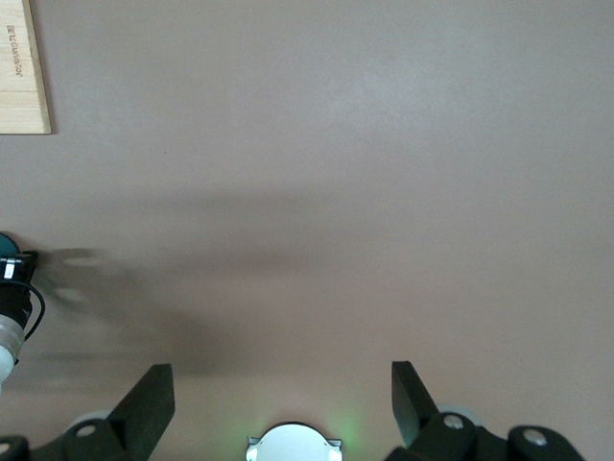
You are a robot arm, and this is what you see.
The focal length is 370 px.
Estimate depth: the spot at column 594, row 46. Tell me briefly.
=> Around 54.5 centimeters.
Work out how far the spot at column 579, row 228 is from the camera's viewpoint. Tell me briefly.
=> Somewhere near 61.0 centimeters.
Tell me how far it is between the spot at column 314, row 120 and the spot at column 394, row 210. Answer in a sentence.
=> That's roughly 19.6 centimeters.
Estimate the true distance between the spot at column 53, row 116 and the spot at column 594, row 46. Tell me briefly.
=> Estimated: 84.0 centimeters.
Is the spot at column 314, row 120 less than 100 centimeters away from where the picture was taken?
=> Yes
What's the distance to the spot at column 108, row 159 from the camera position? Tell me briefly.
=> Roughly 60.9 centimeters from the viewpoint.
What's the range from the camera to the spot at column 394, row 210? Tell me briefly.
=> 61.4 centimeters or so.
